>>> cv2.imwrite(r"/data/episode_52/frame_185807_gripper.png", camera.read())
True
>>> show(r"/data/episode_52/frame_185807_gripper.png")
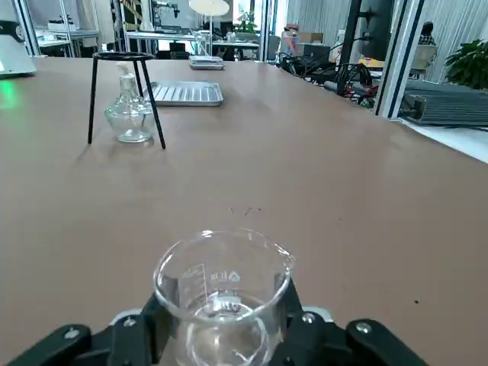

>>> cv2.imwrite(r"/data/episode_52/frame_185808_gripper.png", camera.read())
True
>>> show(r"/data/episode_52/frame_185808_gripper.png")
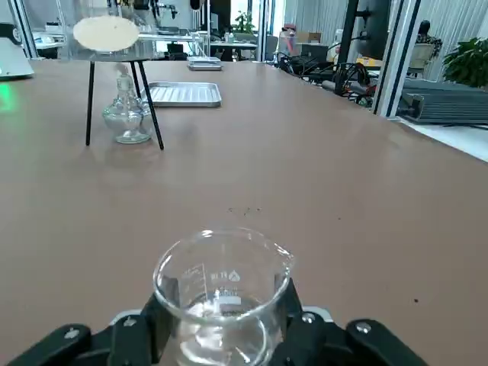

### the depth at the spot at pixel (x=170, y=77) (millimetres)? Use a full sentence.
The range from the camera to the spot at pixel (x=170, y=77) is 1053 mm.

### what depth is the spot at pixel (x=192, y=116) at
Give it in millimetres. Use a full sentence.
The distance from the camera to the spot at pixel (x=192, y=116) comes out to 607 mm.

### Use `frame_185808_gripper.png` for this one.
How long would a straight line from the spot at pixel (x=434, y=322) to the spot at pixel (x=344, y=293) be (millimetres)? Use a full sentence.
The direct distance between the spot at pixel (x=434, y=322) and the spot at pixel (x=344, y=293) works out to 57 mm.

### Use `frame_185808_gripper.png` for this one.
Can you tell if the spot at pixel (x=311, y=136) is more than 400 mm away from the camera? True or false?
true

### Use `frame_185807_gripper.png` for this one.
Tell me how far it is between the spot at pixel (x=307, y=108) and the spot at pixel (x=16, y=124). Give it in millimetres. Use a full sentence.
distance from the spot at pixel (x=307, y=108) to the spot at pixel (x=16, y=124) is roughly 594 mm

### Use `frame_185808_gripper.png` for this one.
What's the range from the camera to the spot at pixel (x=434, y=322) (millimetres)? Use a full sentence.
The picture puts the spot at pixel (x=434, y=322) at a depth of 193 mm.

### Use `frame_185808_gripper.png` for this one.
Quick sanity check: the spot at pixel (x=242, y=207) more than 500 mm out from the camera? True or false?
false

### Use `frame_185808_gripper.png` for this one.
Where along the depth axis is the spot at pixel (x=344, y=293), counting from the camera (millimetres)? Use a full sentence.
The depth of the spot at pixel (x=344, y=293) is 212 mm.

